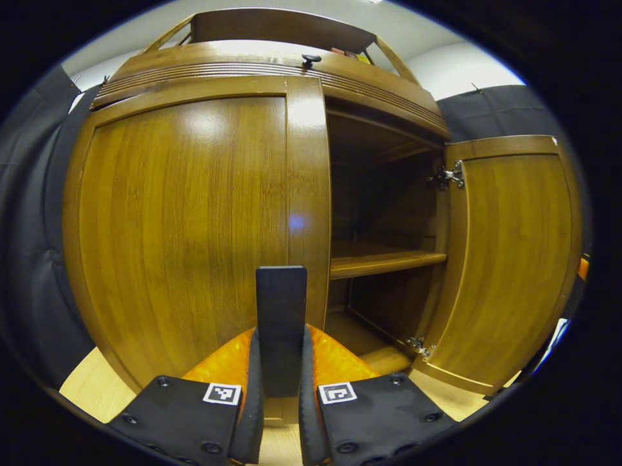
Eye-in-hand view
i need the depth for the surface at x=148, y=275 0.142 m.
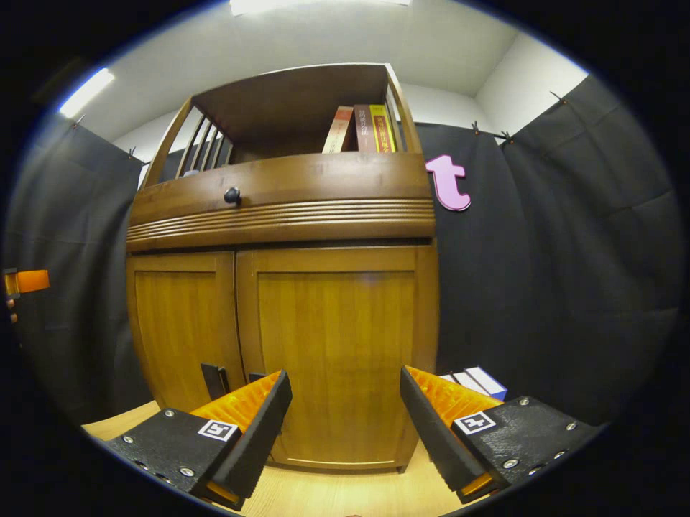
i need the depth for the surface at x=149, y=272 0.310 m.
